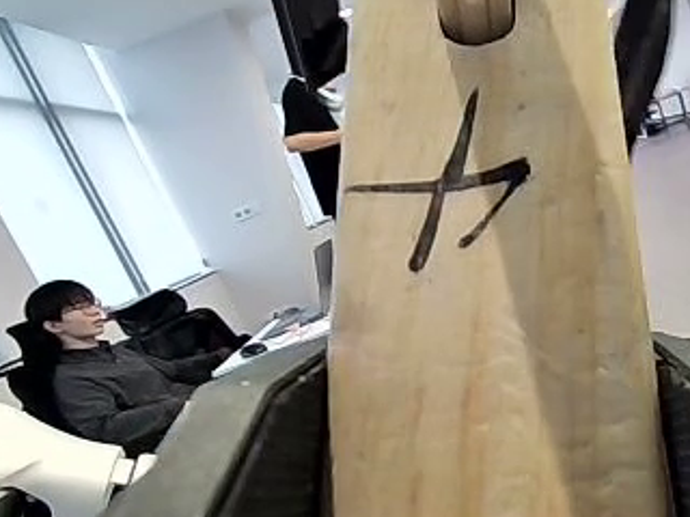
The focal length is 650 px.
- what is distance between the spot at column 475, row 483 and the spot at column 421, row 106
A: 5.4 cm
B: 10.4 cm
- A
- How far away from the viewer does the spot at column 531, row 113 sit?
A: 6.5 cm
B: 9.1 cm
- B
- How much distance separates the camera from the spot at column 421, row 106?
A: 2.3 cm
B: 9.7 cm
C: 19.8 cm
D: 4.8 cm
- B
- If I'm looking through this camera, how far away is the spot at column 438, row 390?
A: 1.5 cm
B: 8.0 cm
C: 4.6 cm
D: 2.7 cm
- B
